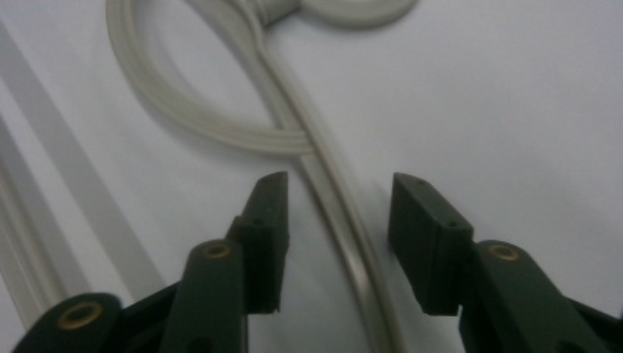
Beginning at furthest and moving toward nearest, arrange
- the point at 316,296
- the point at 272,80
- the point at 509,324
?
1. the point at 272,80
2. the point at 316,296
3. the point at 509,324

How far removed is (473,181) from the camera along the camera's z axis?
0.378 ft

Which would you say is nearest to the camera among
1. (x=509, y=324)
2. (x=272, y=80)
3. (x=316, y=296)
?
(x=509, y=324)

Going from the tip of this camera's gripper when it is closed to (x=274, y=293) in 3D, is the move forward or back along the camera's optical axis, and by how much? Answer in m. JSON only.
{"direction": "back", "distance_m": 0.040}

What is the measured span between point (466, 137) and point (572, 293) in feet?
0.203

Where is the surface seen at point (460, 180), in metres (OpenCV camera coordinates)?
(0.054, 0.001, 0.115)

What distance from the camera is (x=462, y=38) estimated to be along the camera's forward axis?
5.21 inches

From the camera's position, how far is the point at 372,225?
111 mm

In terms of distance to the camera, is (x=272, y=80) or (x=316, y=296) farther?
(x=272, y=80)

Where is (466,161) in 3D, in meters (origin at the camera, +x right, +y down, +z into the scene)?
(0.057, -0.006, 0.117)

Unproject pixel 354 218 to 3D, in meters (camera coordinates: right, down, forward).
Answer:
(0.015, 0.014, 0.108)

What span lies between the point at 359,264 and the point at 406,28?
0.098 meters

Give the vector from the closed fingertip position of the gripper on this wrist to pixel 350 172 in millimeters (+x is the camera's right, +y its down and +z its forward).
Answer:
(5, -8, 4)

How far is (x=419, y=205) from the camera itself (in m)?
0.076

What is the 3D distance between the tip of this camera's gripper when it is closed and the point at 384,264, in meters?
0.028

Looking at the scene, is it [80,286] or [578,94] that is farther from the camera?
[578,94]

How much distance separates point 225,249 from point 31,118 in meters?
0.111

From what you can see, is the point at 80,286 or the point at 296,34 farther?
the point at 296,34

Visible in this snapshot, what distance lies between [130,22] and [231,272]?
0.119 metres

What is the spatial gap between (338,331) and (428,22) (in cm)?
12.6

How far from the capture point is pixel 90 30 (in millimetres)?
133

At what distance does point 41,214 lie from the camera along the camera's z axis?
112 millimetres

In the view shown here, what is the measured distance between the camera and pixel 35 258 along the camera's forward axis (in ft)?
0.352

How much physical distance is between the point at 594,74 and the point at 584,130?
2.6cm

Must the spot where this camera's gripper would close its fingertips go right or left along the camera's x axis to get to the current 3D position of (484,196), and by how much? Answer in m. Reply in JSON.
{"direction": "right", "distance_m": 0.053}

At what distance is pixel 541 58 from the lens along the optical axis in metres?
0.130

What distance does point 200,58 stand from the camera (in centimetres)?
12.9
